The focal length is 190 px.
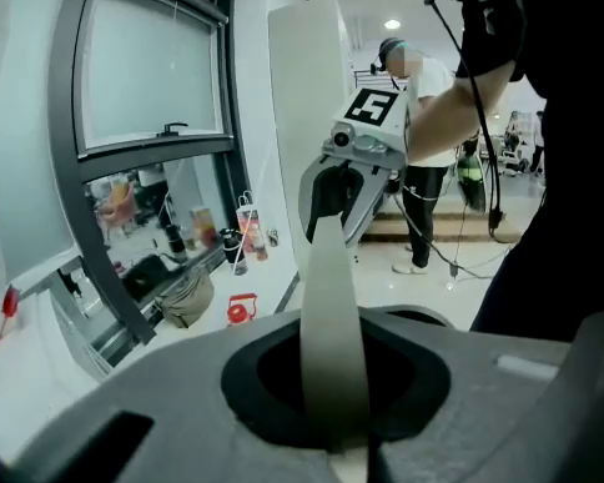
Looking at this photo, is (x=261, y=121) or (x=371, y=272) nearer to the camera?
(x=261, y=121)

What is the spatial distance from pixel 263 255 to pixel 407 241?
4.481 feet

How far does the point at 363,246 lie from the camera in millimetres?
1746

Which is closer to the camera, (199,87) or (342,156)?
(342,156)

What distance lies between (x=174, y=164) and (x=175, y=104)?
12.81 inches

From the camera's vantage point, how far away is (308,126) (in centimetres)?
93.5

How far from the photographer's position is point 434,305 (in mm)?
1007

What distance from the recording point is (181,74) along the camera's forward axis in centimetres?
67.8

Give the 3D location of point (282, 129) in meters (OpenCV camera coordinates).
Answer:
(-0.129, -0.654, 0.993)

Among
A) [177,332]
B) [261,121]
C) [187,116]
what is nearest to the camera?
[177,332]

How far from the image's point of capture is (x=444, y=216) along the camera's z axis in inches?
66.23

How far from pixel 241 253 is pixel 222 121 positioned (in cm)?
81.3

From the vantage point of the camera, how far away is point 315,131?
3.076 ft

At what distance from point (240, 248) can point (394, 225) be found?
5.133 ft

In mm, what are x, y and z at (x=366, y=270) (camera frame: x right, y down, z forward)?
(505, 238, 1449)

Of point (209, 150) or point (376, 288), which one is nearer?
point (209, 150)

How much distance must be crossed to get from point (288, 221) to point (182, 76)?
106.9 cm

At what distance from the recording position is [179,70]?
0.656 m

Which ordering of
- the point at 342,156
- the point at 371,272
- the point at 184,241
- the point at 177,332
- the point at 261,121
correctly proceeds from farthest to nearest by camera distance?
the point at 371,272
the point at 184,241
the point at 261,121
the point at 177,332
the point at 342,156

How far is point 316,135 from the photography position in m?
0.946

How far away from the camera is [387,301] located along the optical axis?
1143mm

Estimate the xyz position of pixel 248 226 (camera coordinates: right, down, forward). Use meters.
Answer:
(-0.307, -0.083, 1.085)

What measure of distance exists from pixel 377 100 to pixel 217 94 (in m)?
1.209
